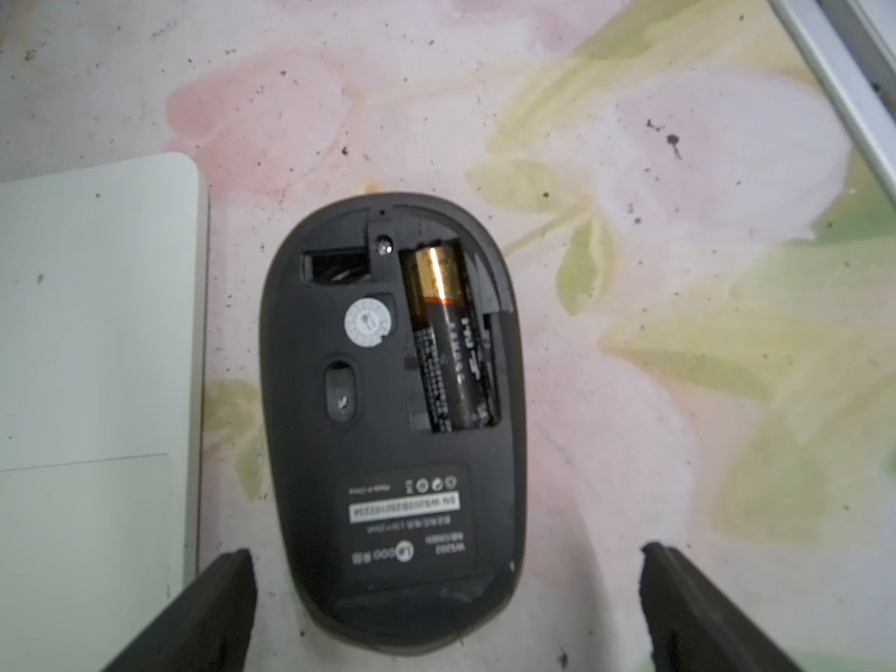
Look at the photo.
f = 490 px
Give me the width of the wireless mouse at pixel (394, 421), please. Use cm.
5.7 centimeters, roughly.
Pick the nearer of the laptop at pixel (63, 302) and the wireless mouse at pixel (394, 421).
I'd say the wireless mouse.
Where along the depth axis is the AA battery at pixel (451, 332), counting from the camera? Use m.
Approximately 0.110 meters.
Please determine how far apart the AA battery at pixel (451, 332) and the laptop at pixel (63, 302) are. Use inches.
Just about 4.7 inches.
